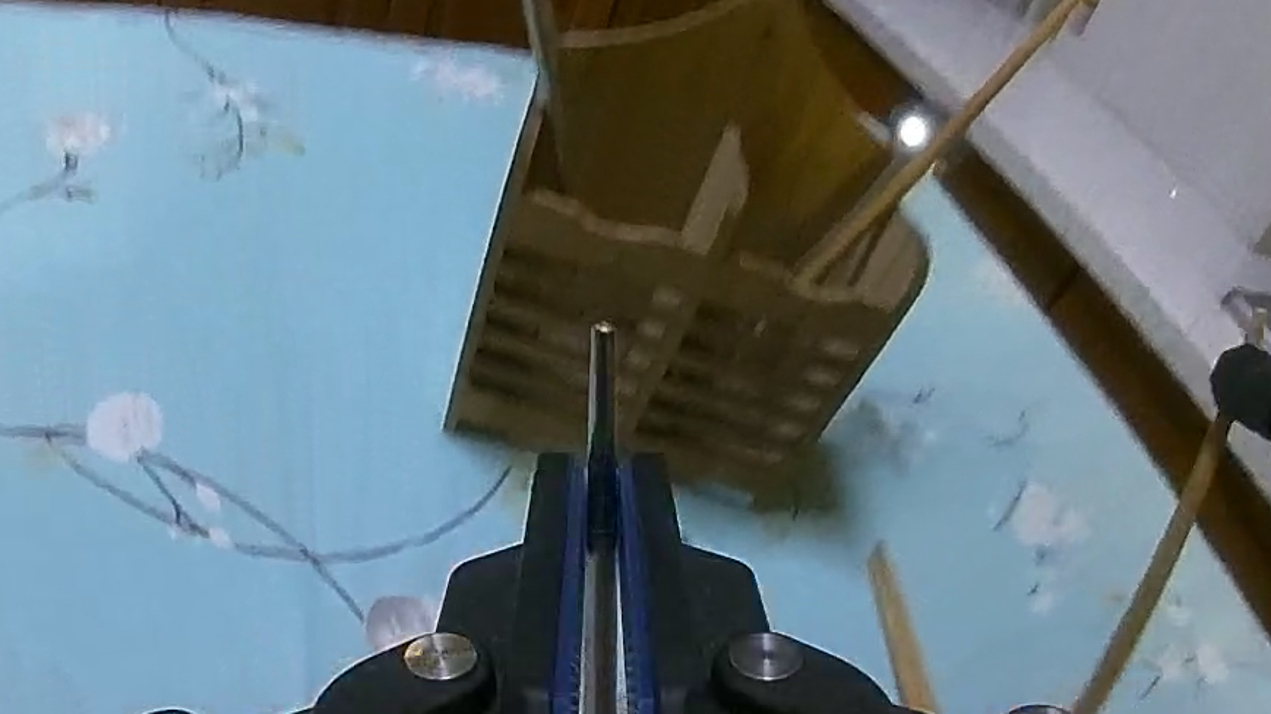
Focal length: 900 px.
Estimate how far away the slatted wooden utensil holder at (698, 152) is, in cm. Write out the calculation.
Real span ≈ 18.4 cm
Edge pixels: (672, 469), (727, 0)
Span in pixels = √((727 - 672)² + (469 - 0)²) = 472 px
Depth = focal length · real span / span in pixels = 900 · 18.4 / 472 = 35.1 cm
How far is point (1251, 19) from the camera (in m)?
0.749
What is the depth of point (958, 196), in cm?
74.9
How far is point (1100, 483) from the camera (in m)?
0.457
